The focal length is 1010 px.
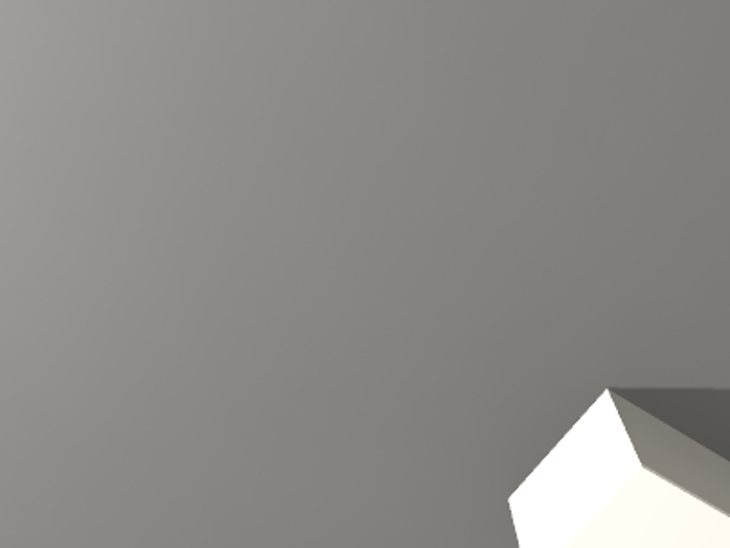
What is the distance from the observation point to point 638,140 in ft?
0.634

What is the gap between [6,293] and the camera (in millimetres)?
204

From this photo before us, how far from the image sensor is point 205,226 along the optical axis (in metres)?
0.199

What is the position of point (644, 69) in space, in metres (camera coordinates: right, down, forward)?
(0.052, -0.038, 0.187)

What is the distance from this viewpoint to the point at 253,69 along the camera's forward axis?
0.609ft

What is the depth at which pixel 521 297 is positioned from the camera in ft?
0.681

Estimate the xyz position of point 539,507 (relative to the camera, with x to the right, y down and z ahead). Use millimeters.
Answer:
(38, 50, 216)

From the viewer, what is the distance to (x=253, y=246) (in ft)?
0.659

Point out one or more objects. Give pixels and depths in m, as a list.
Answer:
- block [660, 534]: 0.201 m

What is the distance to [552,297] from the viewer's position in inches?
8.18

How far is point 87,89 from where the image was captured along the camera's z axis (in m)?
0.186

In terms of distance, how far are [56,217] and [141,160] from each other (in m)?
0.021
